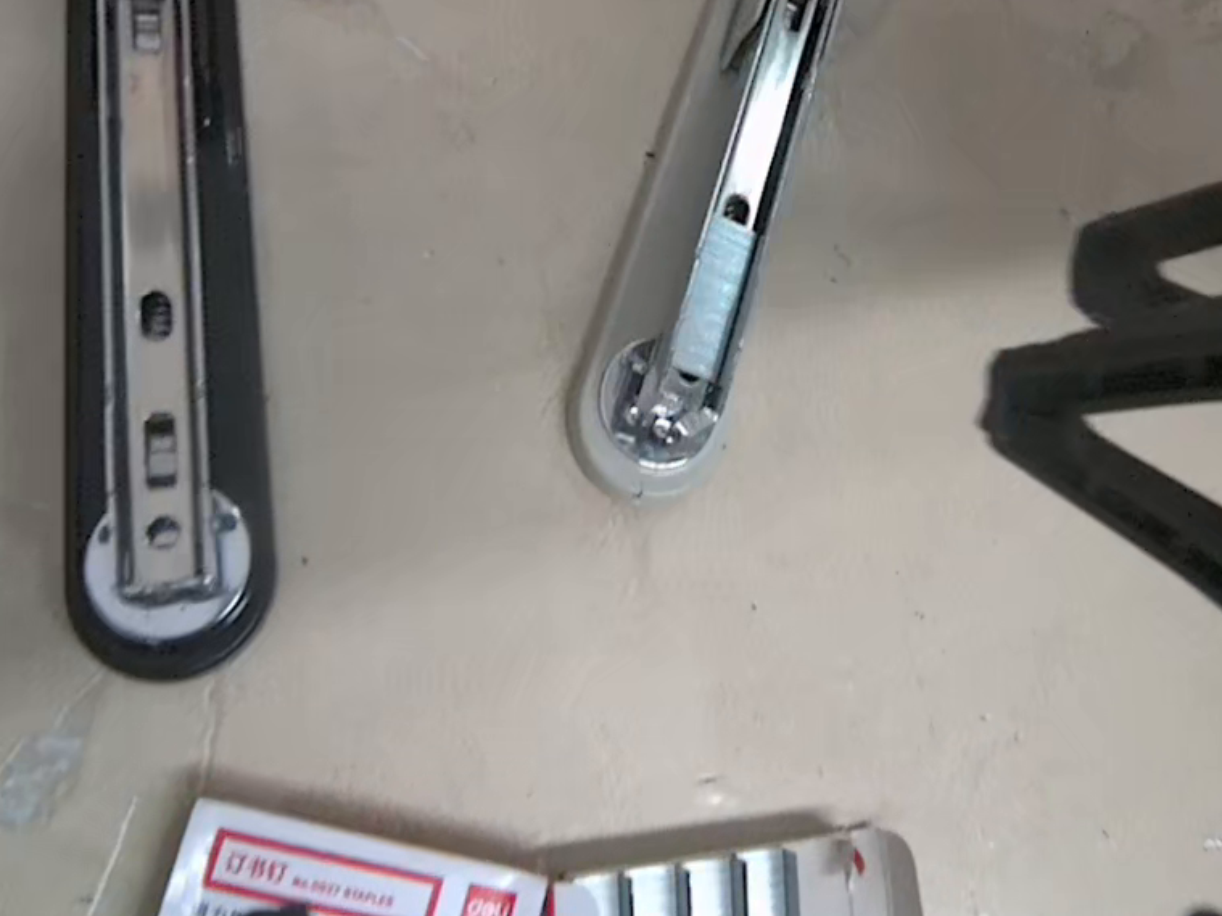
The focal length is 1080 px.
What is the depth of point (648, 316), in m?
0.263
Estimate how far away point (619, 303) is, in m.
0.261
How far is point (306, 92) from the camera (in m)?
0.246
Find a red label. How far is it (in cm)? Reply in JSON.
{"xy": [264, 871], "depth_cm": 20.2}
